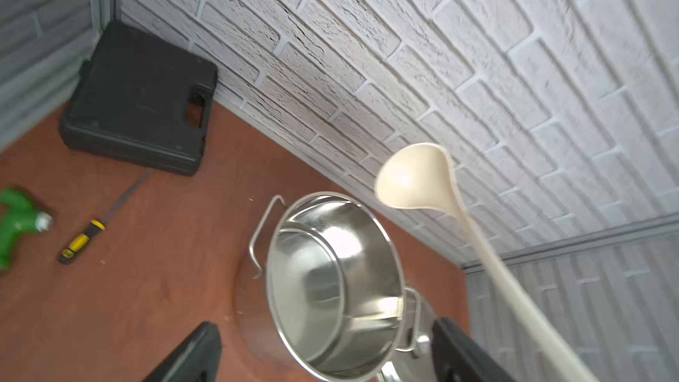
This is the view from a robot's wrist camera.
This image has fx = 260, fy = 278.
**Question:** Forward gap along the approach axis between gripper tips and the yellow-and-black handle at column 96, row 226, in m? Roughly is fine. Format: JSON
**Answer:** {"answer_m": 0.25}

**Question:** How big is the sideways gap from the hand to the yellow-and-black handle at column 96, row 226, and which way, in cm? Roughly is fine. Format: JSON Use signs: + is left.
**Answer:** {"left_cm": 34}

